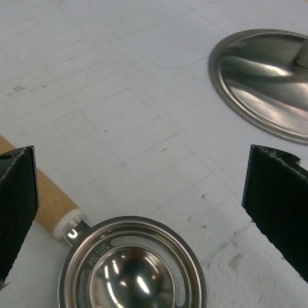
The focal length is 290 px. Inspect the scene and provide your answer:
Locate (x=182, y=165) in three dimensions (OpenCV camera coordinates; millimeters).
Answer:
(18, 8, 205)

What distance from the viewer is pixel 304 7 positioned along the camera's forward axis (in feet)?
1.173

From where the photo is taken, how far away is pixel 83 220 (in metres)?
0.164

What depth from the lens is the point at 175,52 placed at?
0.278 m

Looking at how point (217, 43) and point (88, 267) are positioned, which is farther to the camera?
point (217, 43)

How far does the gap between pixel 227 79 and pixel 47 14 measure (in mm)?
194

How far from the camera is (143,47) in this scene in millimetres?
276

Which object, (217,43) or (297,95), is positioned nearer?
(297,95)

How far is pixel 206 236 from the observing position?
0.179m

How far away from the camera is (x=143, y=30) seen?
29.3 cm

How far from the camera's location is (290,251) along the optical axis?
0.287 feet

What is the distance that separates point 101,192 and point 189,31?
0.665 feet

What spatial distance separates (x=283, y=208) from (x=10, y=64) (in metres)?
0.240

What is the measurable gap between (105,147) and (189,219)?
75 millimetres

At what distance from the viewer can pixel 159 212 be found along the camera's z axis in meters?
0.183

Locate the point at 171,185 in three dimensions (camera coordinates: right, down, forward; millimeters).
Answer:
(11, 21, 195)

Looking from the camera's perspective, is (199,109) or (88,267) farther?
(199,109)
